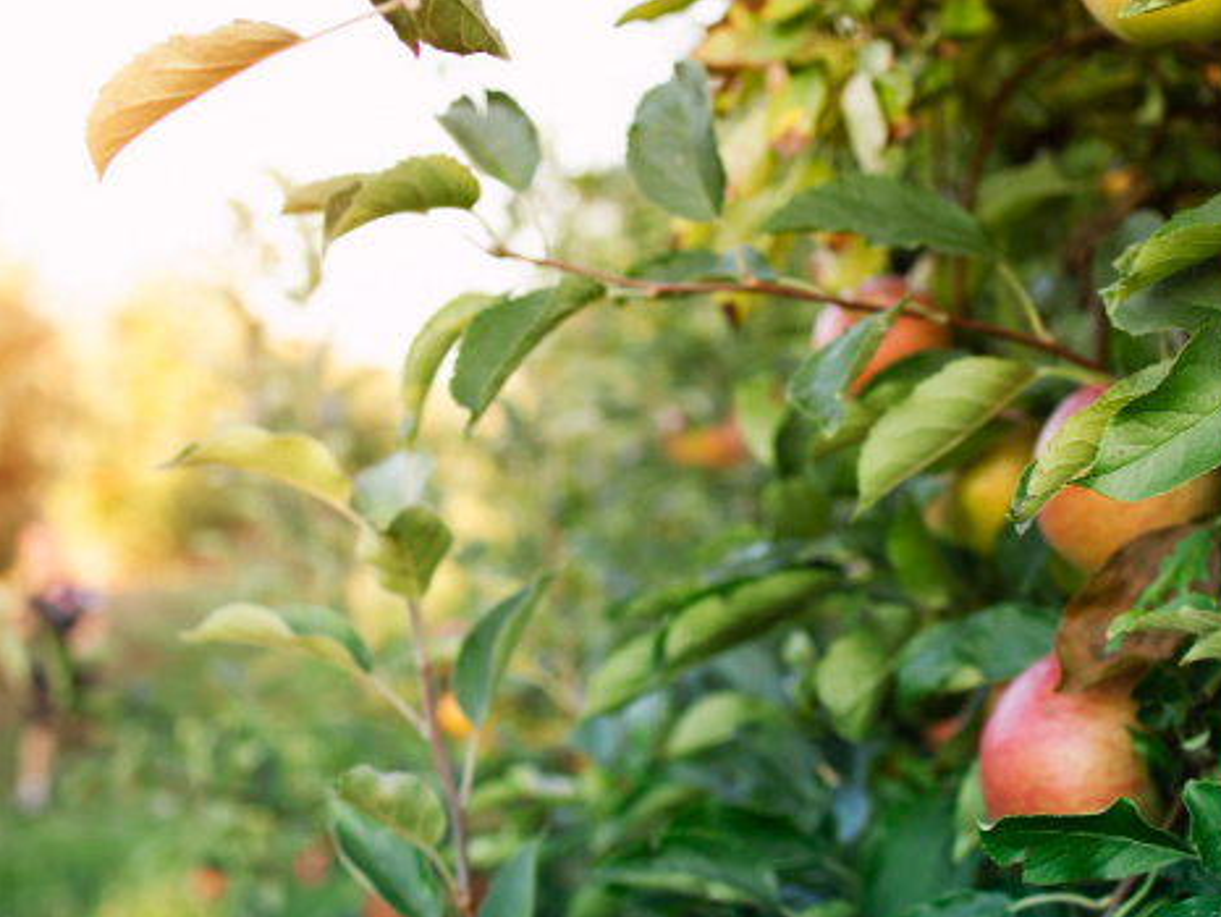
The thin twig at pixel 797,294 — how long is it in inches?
9.0in.
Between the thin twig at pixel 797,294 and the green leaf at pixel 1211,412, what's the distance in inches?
8.0in.
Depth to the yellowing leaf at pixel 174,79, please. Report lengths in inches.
18.9in.
